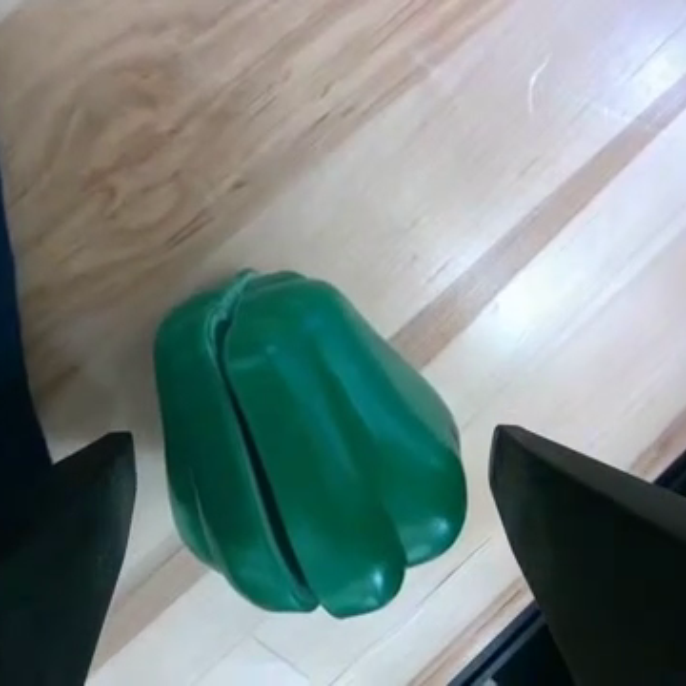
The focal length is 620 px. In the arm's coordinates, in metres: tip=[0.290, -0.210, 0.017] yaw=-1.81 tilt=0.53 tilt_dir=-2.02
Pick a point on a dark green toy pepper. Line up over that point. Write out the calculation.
Dark green toy pepper: at (313, 441)
Going straight down, the gripper lands at: (310, 457)
Offset right in the picture ≈ -0.010 m
Offset up in the picture ≈ 0.016 m
Picture right, in the arm's axes = (cos(yaw), sin(yaw)) = (cos(-1.81), sin(-1.81)) = (-0.237, -0.972)
Picture up, in the arm's axes = (-sin(yaw), cos(yaw)) = (0.972, -0.237)
Move = offset right · picture right + offset up · picture up = -0.010 · (-0.237, -0.972) + 0.016 · (0.972, -0.237) = (0.018, 0.006) m
Goal = tip + move = (0.290, -0.210) + (0.018, 0.006) = (0.308, -0.204) m
Distance to move = √(0.018² + 0.006²) = 0.019 m
Lined up before the move (within 0.02 m)? 0.019 < 0.02, so yes
